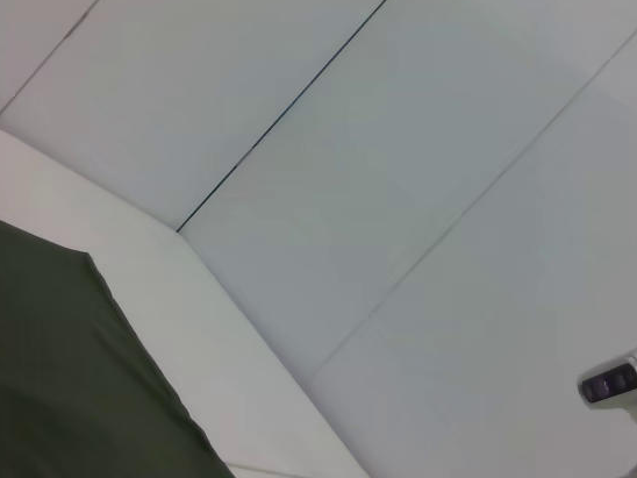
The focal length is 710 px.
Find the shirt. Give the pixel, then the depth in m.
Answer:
(34, 390), 0.487 m

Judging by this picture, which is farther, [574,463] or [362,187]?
[362,187]

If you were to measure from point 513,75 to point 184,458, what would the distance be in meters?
0.734

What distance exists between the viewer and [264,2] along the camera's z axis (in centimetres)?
105.9

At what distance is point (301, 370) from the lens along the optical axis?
1.046m

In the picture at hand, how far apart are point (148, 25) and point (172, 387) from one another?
0.543 m

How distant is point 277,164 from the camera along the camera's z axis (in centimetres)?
119.1

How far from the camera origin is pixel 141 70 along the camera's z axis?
1006mm

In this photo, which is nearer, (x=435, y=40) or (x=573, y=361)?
(x=573, y=361)

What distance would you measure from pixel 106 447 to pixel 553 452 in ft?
1.840

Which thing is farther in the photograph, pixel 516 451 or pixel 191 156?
pixel 191 156

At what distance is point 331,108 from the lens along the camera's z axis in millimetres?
1172

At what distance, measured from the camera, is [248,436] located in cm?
72.3

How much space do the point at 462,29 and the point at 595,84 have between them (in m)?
0.231

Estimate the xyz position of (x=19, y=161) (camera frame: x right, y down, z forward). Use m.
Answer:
(-0.372, -0.097, 0.880)

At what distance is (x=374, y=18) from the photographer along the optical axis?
46.65 inches

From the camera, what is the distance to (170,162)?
113.8 centimetres

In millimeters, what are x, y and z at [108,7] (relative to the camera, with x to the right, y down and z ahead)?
(-273, -302, 921)
